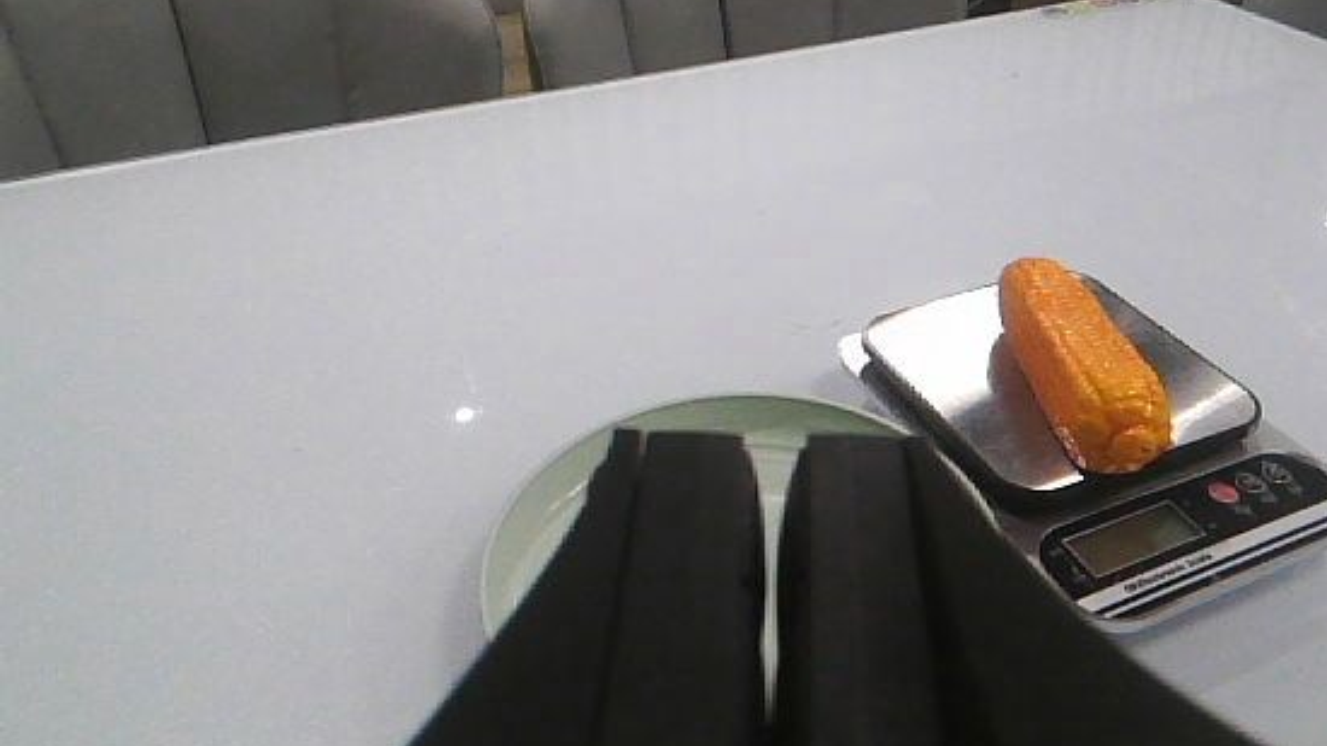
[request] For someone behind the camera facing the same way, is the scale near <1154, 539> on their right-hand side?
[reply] yes
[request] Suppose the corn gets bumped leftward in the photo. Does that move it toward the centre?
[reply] yes
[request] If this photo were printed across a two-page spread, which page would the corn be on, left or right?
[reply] right
